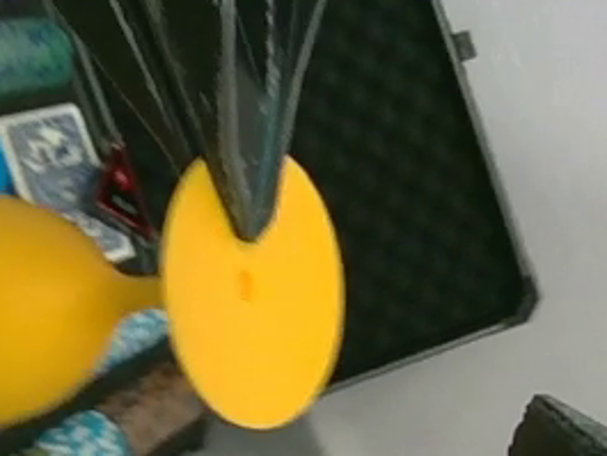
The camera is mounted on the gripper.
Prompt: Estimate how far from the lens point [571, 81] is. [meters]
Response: 0.618 m

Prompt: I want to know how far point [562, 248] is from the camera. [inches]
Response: 25.9 in

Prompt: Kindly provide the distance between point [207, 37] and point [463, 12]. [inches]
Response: 17.2 in

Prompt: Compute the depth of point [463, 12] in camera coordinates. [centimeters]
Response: 63.0 cm

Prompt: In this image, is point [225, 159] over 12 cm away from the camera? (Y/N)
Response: Y

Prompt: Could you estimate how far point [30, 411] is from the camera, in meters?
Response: 0.310 m

